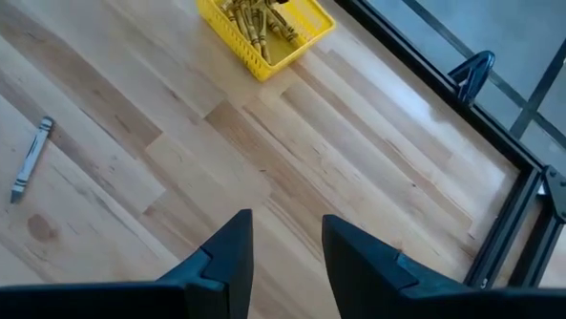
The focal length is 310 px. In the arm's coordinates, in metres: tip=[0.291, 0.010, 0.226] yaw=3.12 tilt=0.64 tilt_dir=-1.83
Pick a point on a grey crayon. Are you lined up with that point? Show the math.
Grey crayon: pixel (31, 157)
Where the gripper would land, going straight down: (237, 244)
Error right in the image ≈ -0.216 m
Error up in the image ≈ 0.083 m
Image right, in the arm's axes = (cos(yaw), sin(yaw)) = (cos(3.12), sin(3.12)) = (-1.000, 0.022)
Image up, in the arm's axes = (-sin(yaw), cos(yaw)) = (-0.022, -1.000)
Move = error right * image right + error up * image up = -0.216 * (-1.000, 0.022) + 0.083 * (-0.022, -1.000) = (0.214, -0.088) m
Goal = tip + move = (0.291, 0.010) + (0.214, -0.088) = (0.505, -0.078) m
Distance to move = sqrt(0.214^2 + (-0.088)^2) = 0.231 m
Lined up (within 0.02 m)? 0.231 >= 0.02, so no
